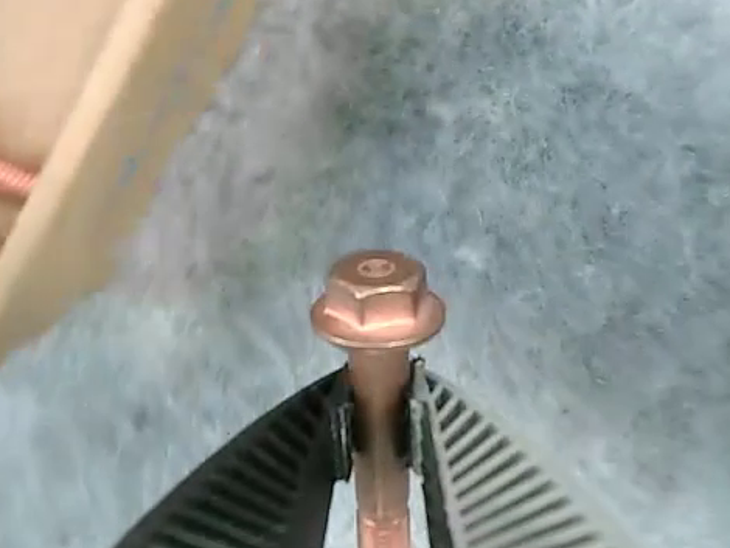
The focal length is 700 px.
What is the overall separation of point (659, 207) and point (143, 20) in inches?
4.44

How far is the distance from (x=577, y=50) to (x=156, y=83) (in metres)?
0.085

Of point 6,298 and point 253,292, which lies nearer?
point 6,298

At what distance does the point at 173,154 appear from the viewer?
16.8 cm

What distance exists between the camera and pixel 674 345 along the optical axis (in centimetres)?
16.6

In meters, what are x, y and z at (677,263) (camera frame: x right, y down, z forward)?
(0.073, -0.003, 0.160)

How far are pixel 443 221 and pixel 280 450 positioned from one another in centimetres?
7.8

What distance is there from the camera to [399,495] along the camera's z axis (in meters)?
0.128

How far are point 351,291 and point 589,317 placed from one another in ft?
0.283

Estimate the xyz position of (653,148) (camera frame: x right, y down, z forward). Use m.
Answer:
(0.063, -0.028, 0.152)

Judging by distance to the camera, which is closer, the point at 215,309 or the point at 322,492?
the point at 322,492

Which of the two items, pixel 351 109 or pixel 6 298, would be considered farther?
pixel 351 109

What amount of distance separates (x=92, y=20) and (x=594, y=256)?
0.124 meters

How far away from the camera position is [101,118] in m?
0.115

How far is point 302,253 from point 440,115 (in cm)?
4.7

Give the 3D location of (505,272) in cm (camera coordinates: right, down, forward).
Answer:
(3.4, 0.0, 16.6)

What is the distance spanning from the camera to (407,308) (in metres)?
0.102

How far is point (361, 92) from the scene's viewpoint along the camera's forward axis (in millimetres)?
157

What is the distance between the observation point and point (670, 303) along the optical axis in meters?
0.163

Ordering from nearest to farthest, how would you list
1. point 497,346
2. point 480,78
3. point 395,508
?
point 395,508 < point 480,78 < point 497,346

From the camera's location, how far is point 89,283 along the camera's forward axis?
17.2 cm

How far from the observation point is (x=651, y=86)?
0.484 ft

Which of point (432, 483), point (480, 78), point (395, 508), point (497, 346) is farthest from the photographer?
point (497, 346)
